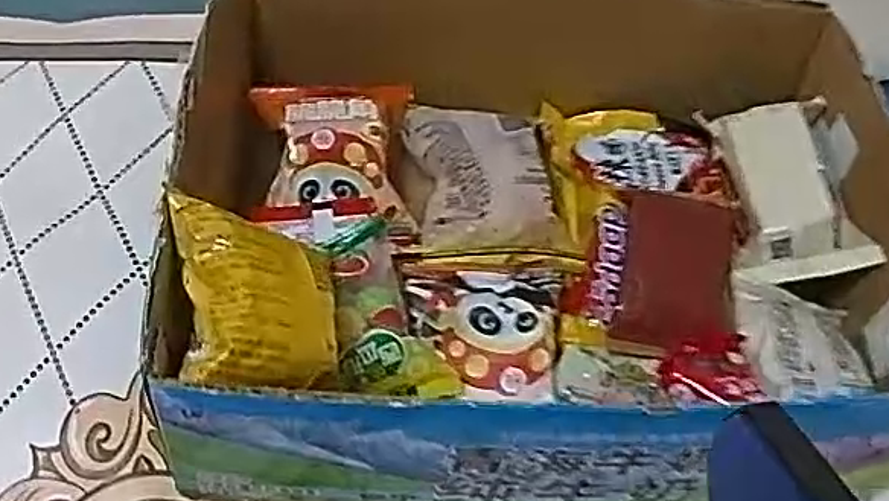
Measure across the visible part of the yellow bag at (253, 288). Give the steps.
Physical size ~ 5.7 cm
Endpoints: (188, 294), (330, 283)
Apparent size = sqrt((330 - 188)**2 + (294 - 283)**2) = 142 px
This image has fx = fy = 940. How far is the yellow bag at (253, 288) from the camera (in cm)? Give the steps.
Depth = focal length * physical size / apparent size = 940 * 5.7 / 142 = 37.7 cm
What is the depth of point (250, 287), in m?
0.345
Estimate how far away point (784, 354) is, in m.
0.383
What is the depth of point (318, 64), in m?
0.518
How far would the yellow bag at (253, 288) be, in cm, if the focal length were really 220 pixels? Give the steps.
Depth = focal length * physical size / apparent size = 220 * 5.7 / 142 = 8.8 cm
